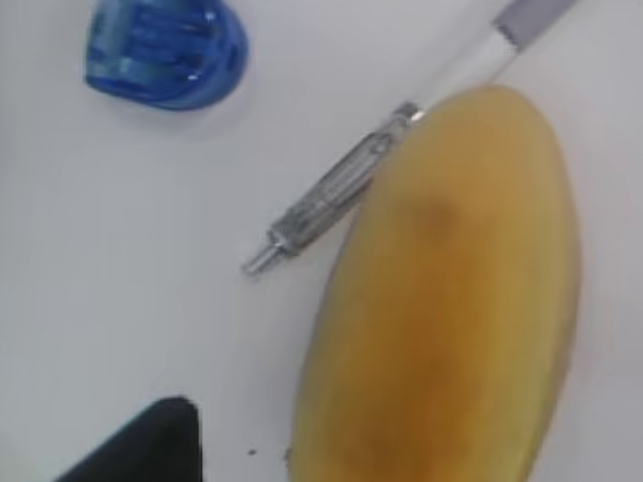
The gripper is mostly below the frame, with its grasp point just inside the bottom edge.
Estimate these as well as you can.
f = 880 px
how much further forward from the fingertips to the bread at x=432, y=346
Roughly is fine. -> To be level with the bread at x=432, y=346, the gripper must still advance 0.06 meters.
